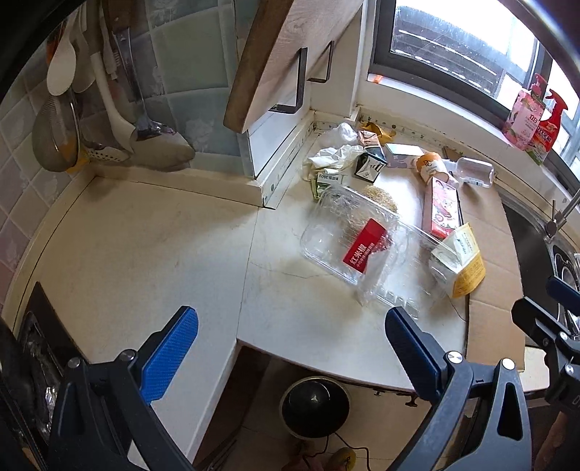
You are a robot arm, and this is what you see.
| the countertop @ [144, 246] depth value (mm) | 294 |
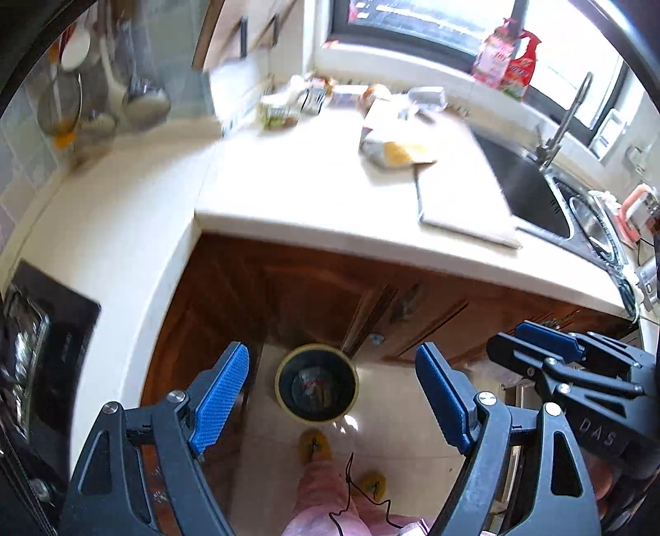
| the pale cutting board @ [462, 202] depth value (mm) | 315 |
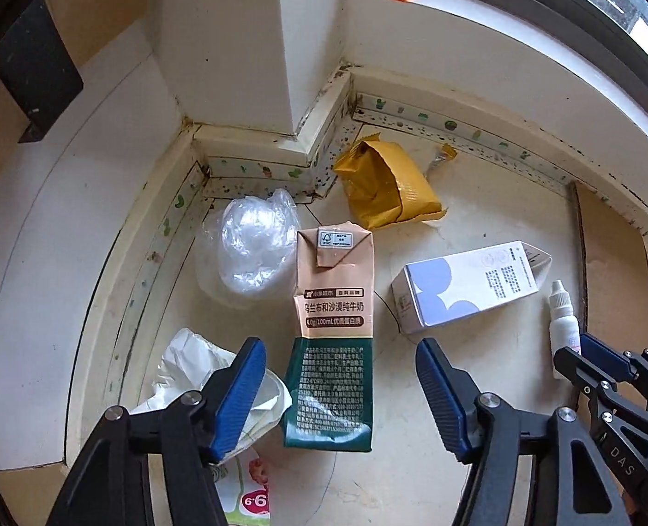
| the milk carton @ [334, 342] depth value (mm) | 123 |
